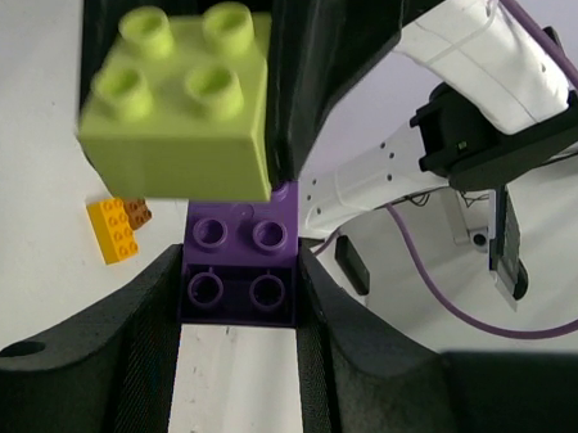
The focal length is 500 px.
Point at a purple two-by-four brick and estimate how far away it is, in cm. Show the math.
Pixel: (239, 243)
Opposite edges: (184, 249), (297, 255)
Span in pixels = √((297 − 184)² + (255 − 249)²) = 113 px
True span ≈ 3.0 cm
Depth = focal length × true span / span in pixels = 500 × 3.0 / 113 = 13.3 cm
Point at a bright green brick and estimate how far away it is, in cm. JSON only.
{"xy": [171, 127], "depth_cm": 7.8}
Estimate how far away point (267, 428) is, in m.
0.710
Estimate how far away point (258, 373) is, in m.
0.725
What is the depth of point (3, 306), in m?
0.402
